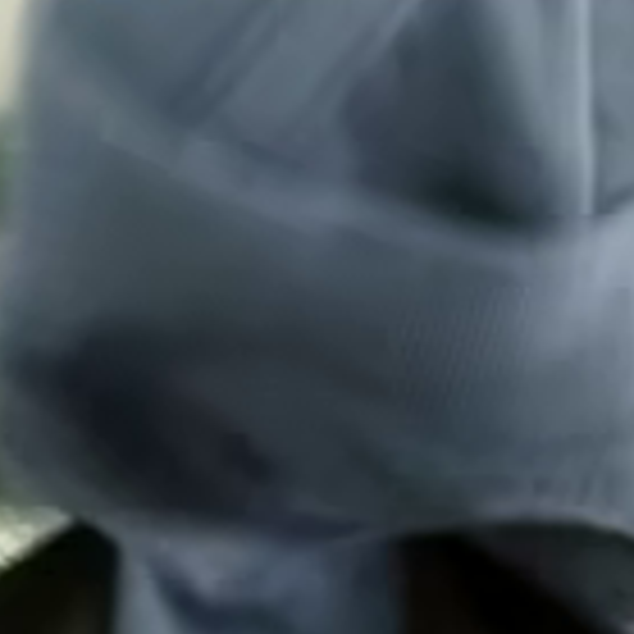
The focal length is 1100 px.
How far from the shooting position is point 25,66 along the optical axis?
0.135 meters

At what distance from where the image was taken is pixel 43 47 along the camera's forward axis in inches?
5.39

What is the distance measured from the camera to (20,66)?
0.438 ft

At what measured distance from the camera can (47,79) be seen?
139mm
